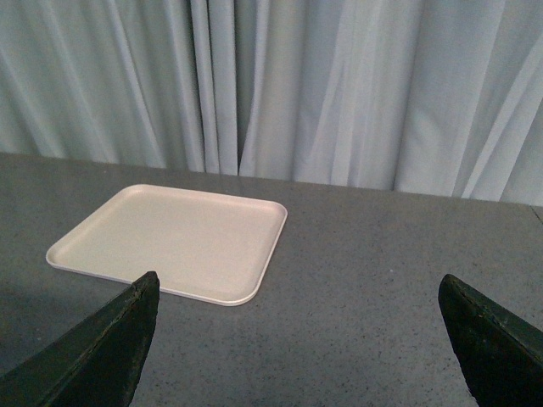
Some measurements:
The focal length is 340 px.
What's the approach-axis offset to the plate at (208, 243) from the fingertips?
Around 0.33 metres
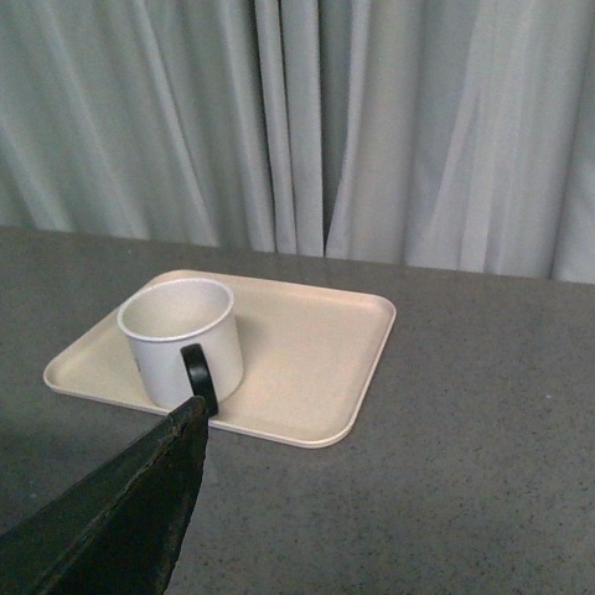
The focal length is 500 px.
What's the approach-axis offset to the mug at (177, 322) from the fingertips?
Around 0.30 metres
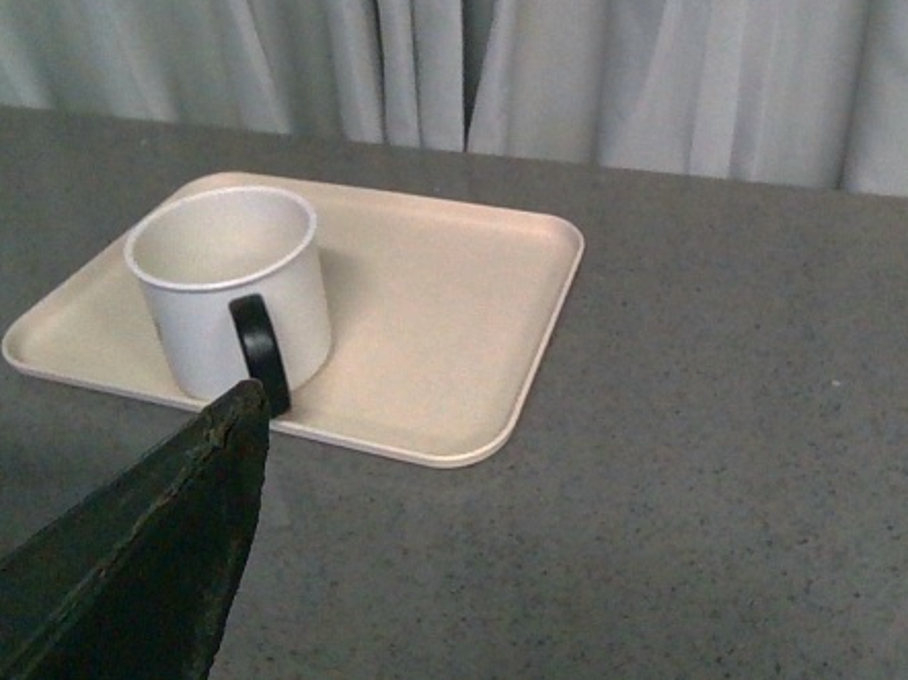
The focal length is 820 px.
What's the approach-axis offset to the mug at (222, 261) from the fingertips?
Around 0.30 metres
